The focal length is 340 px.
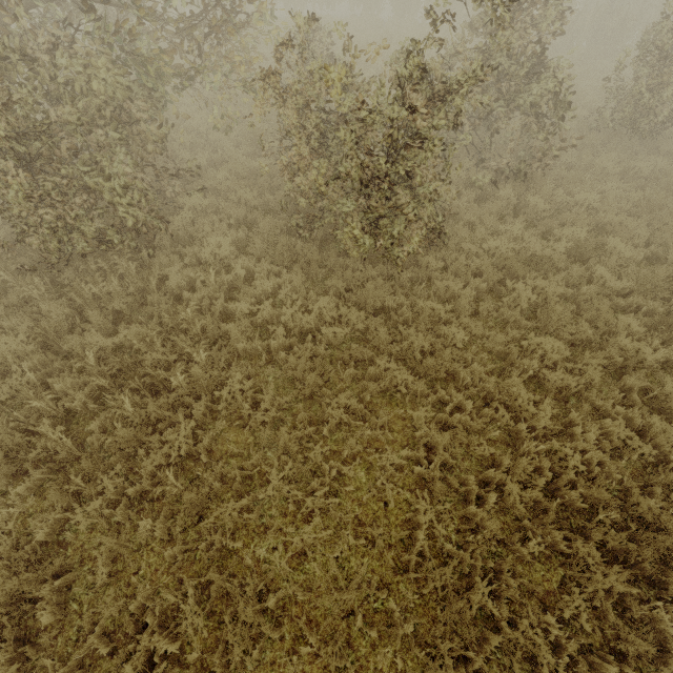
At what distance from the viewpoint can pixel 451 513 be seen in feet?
15.0

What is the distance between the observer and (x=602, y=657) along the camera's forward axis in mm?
3797

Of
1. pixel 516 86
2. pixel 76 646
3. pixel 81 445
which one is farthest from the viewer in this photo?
pixel 516 86

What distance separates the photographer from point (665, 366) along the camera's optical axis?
6.13 m

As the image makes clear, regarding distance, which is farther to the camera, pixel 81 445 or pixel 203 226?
pixel 203 226

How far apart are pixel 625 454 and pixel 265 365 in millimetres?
5834

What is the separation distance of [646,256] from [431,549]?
26.8 feet

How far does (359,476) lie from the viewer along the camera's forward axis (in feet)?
15.3

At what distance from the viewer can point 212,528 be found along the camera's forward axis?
4332 millimetres

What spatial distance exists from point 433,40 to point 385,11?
23944mm

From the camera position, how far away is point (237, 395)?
4.97 meters

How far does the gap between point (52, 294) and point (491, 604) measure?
8361 millimetres

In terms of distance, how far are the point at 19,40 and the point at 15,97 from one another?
251 cm

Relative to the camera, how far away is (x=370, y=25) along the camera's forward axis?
1647 cm

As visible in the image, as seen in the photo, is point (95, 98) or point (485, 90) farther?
point (485, 90)

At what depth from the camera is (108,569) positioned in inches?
158

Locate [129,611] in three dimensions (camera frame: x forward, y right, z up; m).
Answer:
(3.93, -2.41, -3.21)

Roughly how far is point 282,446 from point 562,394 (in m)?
4.71

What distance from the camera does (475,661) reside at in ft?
11.8

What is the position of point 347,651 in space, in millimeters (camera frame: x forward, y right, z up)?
(3789, 124, -3546)

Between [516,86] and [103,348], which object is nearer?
[103,348]

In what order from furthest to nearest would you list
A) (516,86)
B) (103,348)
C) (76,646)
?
(516,86) > (103,348) > (76,646)

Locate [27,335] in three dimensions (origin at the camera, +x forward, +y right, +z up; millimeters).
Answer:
(5516, -5059, 9)
